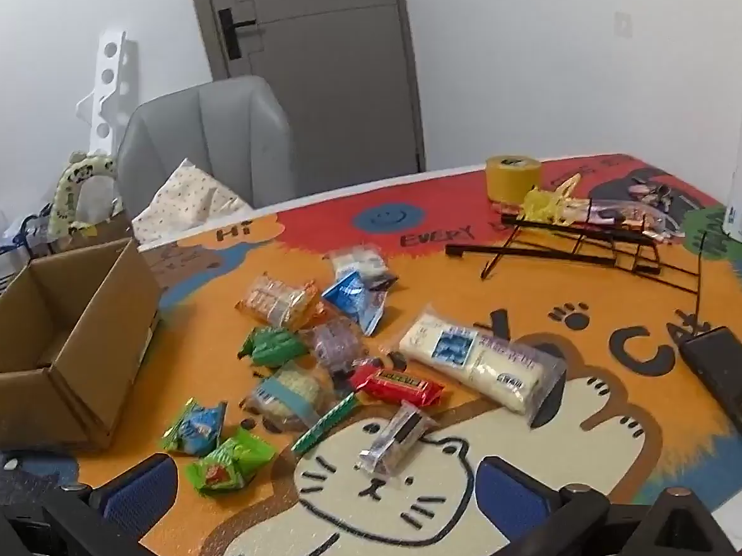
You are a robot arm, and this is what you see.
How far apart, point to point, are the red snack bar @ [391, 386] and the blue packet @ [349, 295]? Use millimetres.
roughly 116 millimetres
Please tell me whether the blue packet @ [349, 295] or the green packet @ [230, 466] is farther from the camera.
the blue packet
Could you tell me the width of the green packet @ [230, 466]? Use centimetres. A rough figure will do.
roughly 3 centimetres
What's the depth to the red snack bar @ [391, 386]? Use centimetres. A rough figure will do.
roughly 35 centimetres
